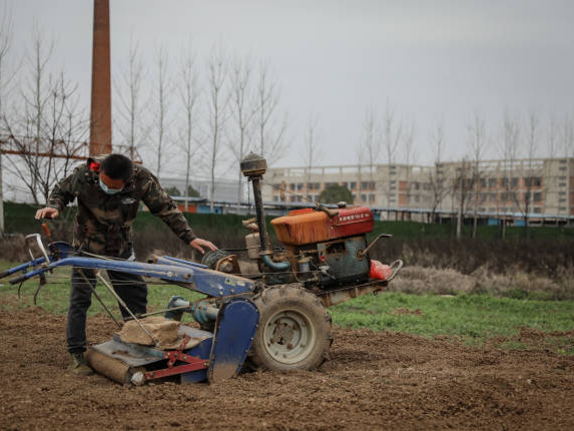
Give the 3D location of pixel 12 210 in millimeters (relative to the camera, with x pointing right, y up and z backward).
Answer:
(-9098, 148, -19800)

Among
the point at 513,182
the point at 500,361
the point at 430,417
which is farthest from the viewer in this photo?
the point at 513,182

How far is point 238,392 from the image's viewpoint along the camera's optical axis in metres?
4.43

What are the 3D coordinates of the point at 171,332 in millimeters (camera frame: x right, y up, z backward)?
(-910, -922, -4746)

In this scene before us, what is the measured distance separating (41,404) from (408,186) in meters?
45.9

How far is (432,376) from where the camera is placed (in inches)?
197

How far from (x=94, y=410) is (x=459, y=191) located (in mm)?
28756

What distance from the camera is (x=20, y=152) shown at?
15536 millimetres

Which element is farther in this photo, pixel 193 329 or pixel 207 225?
pixel 207 225

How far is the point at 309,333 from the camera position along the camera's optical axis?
522 centimetres

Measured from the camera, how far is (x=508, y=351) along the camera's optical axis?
6.81 meters

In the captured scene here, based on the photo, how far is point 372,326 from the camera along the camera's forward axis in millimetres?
8419

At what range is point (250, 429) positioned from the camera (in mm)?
3660

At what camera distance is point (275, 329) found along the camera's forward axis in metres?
5.15

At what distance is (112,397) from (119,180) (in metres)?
1.75

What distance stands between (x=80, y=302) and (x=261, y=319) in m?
1.62

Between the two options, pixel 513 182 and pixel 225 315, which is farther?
pixel 513 182

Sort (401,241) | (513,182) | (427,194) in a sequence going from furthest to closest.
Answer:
(427,194) → (513,182) → (401,241)

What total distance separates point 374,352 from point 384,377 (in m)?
1.41

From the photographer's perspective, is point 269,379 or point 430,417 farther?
point 269,379

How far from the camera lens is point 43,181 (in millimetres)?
14659

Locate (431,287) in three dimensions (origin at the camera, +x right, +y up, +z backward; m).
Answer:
(3.35, -1.66, -14.09)

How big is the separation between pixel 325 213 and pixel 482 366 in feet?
6.95
